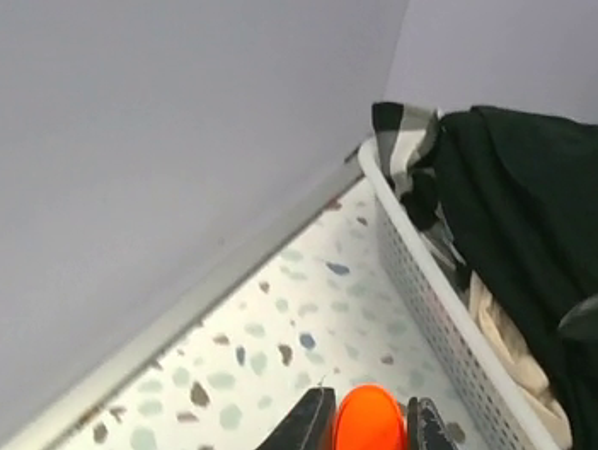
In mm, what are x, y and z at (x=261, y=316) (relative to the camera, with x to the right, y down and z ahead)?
(-29, 73, 537)

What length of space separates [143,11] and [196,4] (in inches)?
1.77

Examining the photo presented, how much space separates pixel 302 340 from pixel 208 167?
14.9 centimetres

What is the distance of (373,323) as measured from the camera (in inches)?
21.58

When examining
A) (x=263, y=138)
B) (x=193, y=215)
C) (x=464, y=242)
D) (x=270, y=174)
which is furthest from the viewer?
(x=270, y=174)

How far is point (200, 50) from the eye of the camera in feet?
1.480

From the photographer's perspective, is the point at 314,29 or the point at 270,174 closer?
the point at 314,29

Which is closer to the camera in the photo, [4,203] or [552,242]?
[4,203]

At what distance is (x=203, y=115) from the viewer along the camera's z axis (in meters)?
0.486

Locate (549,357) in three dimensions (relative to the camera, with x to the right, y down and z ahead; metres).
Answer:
(0.158, 0.083, 0.397)

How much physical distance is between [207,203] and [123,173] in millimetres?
111

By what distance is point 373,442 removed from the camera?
0.126m

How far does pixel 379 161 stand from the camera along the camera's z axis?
0.539 m

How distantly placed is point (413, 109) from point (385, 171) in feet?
0.182

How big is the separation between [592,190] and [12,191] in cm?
36.9

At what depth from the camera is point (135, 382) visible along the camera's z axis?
47.6cm

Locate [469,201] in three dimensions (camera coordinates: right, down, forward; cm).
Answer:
(12.0, -1.7, 46.3)

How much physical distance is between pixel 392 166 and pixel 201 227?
16.2 centimetres

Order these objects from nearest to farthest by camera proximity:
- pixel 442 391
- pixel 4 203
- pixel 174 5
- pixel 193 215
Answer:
1. pixel 4 203
2. pixel 174 5
3. pixel 442 391
4. pixel 193 215

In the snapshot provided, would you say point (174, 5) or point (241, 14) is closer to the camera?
point (174, 5)

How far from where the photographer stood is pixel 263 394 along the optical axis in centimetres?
48.1

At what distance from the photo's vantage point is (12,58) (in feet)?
1.106

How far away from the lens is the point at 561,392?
389 mm
